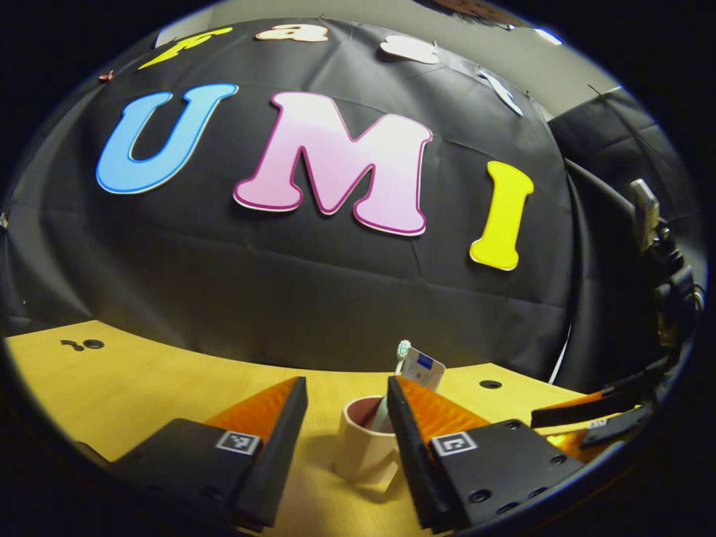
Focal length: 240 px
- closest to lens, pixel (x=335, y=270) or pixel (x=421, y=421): pixel (x=421, y=421)
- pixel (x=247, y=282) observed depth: 385 millimeters
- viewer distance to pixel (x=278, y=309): 406 millimeters
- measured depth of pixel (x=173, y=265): 337 millimeters
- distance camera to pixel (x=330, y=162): 396 millimeters
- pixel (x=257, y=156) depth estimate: 356 millimeters
